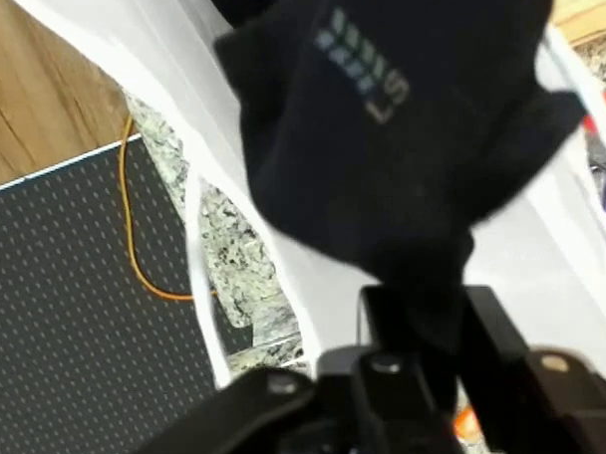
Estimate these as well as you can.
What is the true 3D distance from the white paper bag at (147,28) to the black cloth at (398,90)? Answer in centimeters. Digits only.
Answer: 9.8
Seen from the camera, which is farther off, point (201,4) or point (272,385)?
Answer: point (201,4)
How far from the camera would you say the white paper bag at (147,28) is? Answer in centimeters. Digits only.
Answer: 20.9
